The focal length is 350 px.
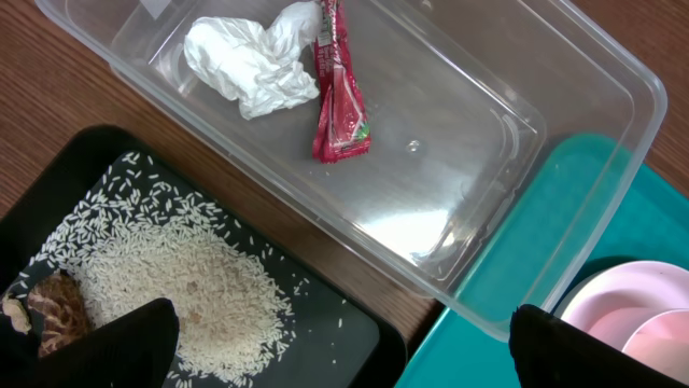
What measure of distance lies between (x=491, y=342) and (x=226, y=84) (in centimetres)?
28.6

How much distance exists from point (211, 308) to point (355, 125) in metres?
0.174

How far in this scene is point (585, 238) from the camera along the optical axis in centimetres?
19.6

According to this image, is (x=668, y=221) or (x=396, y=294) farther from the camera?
(x=668, y=221)

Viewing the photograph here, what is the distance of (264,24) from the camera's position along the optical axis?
27.9 cm

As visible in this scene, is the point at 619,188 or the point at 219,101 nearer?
the point at 619,188

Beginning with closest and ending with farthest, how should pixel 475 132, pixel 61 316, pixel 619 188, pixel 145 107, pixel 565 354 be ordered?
pixel 565 354, pixel 619 188, pixel 61 316, pixel 145 107, pixel 475 132

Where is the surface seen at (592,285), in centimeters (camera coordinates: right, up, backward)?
(20.4, -7.4, -28.7)

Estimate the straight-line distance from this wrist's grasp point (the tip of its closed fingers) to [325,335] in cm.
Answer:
19.5

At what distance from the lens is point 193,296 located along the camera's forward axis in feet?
0.854

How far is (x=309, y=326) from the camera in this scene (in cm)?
27.2

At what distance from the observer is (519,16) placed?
0.222 m

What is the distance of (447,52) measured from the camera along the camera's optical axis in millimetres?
296

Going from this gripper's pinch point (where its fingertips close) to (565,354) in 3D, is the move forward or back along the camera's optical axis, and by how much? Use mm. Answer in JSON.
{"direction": "back", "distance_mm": 23}

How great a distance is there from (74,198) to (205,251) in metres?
0.098

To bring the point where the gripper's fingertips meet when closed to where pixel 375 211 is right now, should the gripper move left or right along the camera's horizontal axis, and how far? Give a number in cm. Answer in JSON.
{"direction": "right", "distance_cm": 2.5}

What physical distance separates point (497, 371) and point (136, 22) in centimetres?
39.6

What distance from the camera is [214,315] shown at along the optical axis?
262 mm

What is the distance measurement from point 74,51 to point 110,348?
0.944ft

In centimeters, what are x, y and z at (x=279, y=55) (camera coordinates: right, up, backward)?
(-4.7, 9.8, -24.5)

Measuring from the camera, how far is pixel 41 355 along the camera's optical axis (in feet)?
0.748

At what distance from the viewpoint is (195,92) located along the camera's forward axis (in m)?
0.269

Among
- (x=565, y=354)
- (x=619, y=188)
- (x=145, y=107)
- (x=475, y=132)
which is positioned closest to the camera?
(x=565, y=354)

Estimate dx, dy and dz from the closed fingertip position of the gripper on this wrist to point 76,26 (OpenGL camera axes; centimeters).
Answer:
(-12.7, 11.4, -7.0)

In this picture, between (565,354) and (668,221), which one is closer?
(565,354)

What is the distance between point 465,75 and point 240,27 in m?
0.186

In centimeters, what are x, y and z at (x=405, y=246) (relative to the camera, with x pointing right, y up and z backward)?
(4.9, -4.2, -28.6)
